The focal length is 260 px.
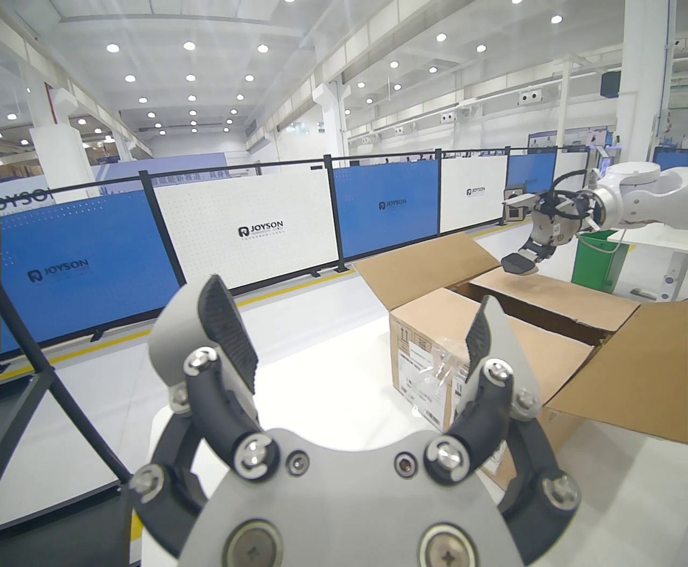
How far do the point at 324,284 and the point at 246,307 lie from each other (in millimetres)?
740

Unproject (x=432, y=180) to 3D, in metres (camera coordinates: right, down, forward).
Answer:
(0.949, -1.191, 2.956)

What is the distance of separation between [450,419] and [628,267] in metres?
2.92

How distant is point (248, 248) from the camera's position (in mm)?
2265

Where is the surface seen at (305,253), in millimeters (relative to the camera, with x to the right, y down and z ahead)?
(-443, -301, 2542)

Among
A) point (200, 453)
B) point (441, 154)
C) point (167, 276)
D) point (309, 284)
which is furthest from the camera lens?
point (441, 154)

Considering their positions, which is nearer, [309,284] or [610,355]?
[610,355]

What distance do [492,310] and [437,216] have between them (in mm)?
3333

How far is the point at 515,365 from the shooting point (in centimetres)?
8.8

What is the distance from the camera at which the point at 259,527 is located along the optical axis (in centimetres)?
4.7

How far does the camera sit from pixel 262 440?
0.06m

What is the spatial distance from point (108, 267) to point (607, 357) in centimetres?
260.3

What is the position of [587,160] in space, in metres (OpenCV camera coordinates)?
(4.088, -2.129, 4.151)

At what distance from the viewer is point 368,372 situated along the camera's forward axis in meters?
0.52

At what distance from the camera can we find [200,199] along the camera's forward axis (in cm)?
197.8

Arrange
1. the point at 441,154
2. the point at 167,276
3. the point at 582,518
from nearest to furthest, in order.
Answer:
the point at 582,518
the point at 167,276
the point at 441,154

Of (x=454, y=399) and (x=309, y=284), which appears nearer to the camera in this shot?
(x=454, y=399)

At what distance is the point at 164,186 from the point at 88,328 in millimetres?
1256

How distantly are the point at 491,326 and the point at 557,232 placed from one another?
409 mm

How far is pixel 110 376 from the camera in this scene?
1.52 meters

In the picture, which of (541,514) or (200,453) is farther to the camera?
(200,453)

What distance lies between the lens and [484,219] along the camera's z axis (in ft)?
11.90

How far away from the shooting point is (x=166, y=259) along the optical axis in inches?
78.18
